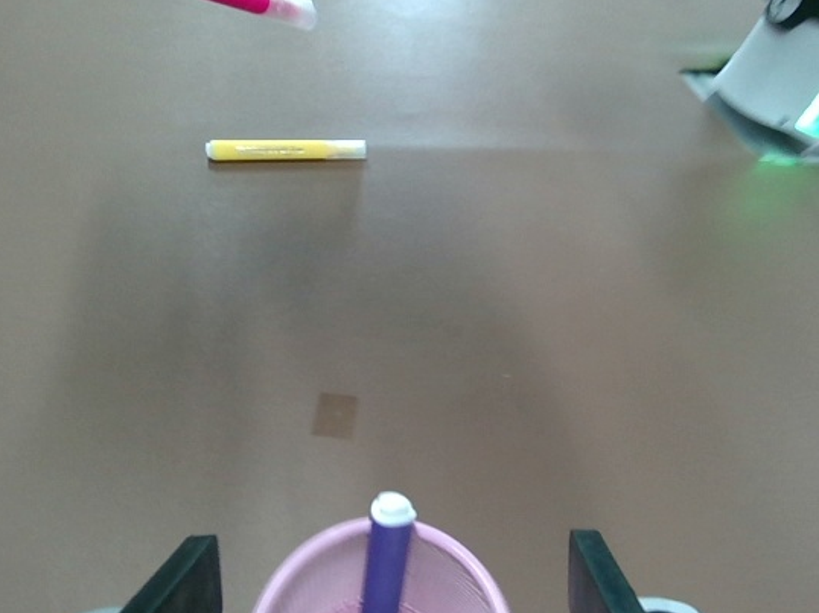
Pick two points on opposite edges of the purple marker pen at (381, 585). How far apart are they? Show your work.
Real size ≈ 1.2 cm
Opposite edges: (364, 584), (402, 588)
Apparent size = sqrt((402 - 364)^2 + (588 - 584)^2) = 38 px
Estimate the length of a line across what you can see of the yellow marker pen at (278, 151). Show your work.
Real size ≈ 13.4 cm
Opposite edges: (206, 151), (366, 151)
Apparent size = 366 - 206 = 160 px
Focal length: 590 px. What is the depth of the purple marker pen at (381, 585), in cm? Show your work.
Distance = focal length * real size / apparent size = 590 * 1.2 / 38 = 18.6 cm
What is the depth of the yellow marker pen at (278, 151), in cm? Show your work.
Distance = focal length * real size / apparent size = 590 * 13.4 / 160 = 49.4 cm
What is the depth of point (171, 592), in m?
0.123
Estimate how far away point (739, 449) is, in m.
0.381
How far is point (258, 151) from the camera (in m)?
0.498
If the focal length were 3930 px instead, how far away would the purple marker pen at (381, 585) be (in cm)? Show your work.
Distance = focal length * real size / apparent size = 3930 * 1.2 / 38 = 124.1 cm
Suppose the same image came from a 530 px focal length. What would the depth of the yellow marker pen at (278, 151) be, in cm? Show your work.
Distance = focal length * real size / apparent size = 530 * 13.4 / 160 = 44.4 cm
